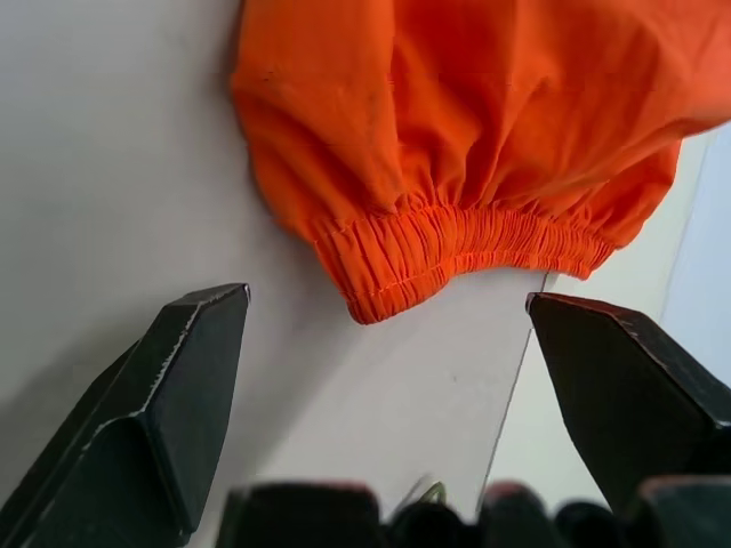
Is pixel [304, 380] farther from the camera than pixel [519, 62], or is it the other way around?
pixel [304, 380]
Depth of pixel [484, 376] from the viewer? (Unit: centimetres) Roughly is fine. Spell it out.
twenty-three centimetres
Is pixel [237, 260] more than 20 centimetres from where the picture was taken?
no
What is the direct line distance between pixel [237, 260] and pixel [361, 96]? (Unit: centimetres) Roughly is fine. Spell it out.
five centimetres
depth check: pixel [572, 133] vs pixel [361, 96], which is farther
pixel [572, 133]
